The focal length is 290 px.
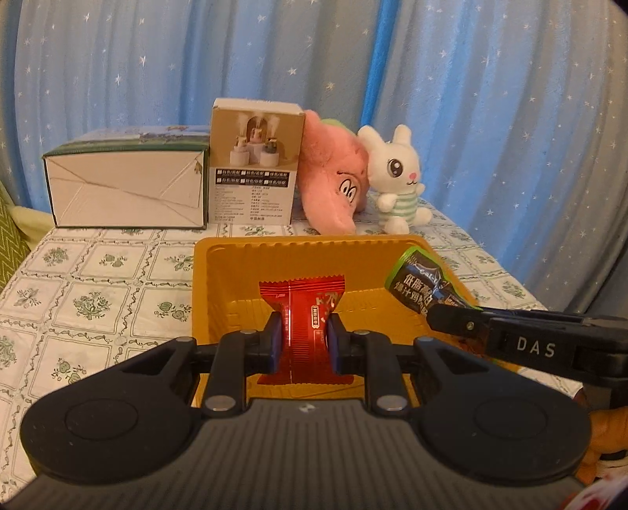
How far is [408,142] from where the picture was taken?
0.477 m

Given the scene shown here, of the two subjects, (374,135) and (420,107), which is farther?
(420,107)

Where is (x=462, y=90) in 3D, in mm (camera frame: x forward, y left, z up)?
(597, -401, 405)

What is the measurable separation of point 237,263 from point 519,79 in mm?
845

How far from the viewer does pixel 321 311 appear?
0.489 ft

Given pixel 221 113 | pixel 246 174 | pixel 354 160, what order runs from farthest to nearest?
1. pixel 354 160
2. pixel 246 174
3. pixel 221 113

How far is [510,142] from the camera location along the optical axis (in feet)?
2.105

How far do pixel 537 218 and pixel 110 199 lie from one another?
1.169 metres

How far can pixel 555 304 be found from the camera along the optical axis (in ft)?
2.795

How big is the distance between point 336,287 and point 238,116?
12.03 inches

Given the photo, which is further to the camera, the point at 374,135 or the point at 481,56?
the point at 481,56

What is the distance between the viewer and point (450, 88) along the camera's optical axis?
576 millimetres

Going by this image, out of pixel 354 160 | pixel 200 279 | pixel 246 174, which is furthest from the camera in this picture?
pixel 354 160

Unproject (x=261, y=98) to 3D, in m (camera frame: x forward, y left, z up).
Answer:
(0.626, 0.105, 0.355)

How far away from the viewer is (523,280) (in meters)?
0.932

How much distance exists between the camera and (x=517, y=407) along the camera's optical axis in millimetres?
48

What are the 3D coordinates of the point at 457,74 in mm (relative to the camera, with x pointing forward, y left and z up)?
(565, -377, 433)

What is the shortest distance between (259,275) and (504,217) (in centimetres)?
78.9

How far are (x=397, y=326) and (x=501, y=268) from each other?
0.300 meters

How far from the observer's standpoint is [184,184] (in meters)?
0.377

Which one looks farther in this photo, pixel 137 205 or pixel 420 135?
pixel 420 135

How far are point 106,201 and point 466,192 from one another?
0.854 metres

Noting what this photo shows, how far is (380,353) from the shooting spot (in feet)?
0.279
